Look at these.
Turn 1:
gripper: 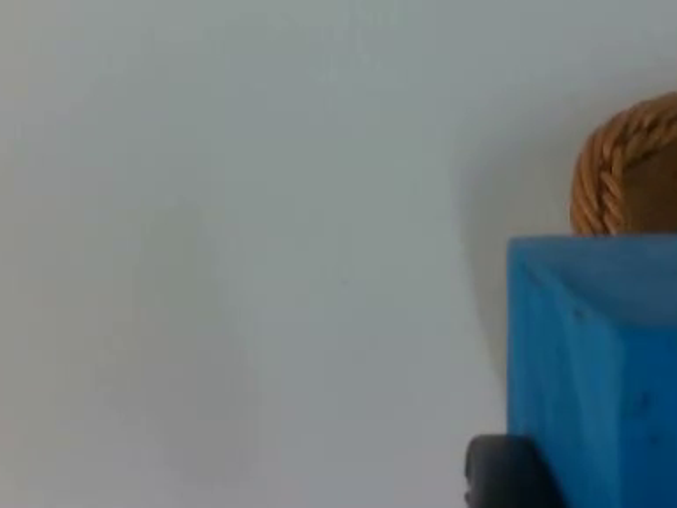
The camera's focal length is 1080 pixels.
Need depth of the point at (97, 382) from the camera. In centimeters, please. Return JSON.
{"value_cm": 36.0}

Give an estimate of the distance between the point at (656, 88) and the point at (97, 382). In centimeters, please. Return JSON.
{"value_cm": 22.7}

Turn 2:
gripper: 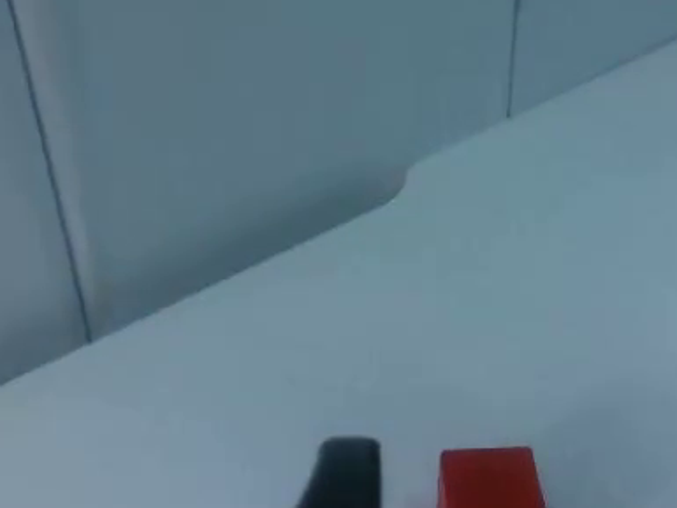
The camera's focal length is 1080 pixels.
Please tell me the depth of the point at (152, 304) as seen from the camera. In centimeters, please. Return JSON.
{"value_cm": 76.7}

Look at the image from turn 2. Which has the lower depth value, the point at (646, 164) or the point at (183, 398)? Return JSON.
{"value": "point at (183, 398)"}

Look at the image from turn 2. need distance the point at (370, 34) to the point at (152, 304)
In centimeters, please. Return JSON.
{"value_cm": 24.8}

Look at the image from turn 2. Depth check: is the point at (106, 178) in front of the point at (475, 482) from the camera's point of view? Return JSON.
{"value": false}

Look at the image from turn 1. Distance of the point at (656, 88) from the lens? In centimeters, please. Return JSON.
{"value_cm": 39.9}

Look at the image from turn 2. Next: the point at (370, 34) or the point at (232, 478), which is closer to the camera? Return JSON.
{"value": "point at (232, 478)"}

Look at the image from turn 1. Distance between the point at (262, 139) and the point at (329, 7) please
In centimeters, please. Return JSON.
{"value_cm": 6.0}

